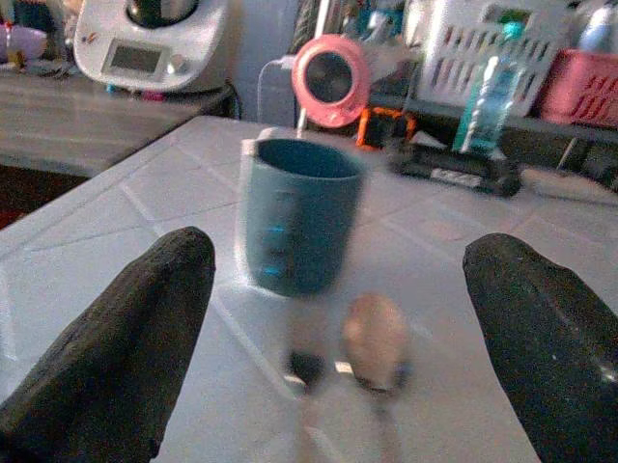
what depth is the cup at
Answer in a sentence. If something is missing from the image, reply "null".
Answer: The camera sees the cup at a depth of 0.220 metres.
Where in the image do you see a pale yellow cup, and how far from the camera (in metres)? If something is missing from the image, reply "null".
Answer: null
Camera-to-spot at pixel (224,14) range? Answer in a sentence.
Answer: The range from the camera to the spot at pixel (224,14) is 0.777 metres.
